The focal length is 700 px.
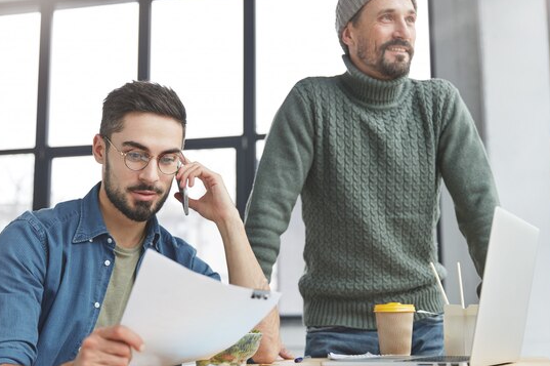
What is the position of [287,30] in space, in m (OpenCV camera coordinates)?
(0.07, -0.86, 3.96)

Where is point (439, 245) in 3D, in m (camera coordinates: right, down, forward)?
(0.82, 0.31, 3.51)

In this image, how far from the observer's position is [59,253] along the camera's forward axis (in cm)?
138

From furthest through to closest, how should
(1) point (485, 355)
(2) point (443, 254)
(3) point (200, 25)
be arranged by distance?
(3) point (200, 25) → (2) point (443, 254) → (1) point (485, 355)

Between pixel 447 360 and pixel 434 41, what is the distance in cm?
276

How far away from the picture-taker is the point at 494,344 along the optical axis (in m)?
1.10

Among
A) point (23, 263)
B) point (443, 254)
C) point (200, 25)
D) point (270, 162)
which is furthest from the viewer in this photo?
point (200, 25)

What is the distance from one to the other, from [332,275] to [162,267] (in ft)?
2.98

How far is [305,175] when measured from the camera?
1.74 metres

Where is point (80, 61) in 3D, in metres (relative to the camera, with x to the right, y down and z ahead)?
(-1.17, -0.73, 4.24)

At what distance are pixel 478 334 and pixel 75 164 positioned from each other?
3.40 metres

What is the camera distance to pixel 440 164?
1747 millimetres

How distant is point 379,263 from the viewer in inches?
64.7

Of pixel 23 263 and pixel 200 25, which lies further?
pixel 200 25

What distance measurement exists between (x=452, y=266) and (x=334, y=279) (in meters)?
1.92

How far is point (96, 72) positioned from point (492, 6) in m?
2.26

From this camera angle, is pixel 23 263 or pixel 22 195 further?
pixel 22 195

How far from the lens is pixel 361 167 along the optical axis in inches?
67.6

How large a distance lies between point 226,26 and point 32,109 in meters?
1.28

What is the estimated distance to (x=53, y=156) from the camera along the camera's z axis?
13.4 feet

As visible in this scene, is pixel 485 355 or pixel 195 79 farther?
pixel 195 79

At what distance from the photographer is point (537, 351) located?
3153 millimetres

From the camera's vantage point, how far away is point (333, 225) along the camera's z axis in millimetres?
1696
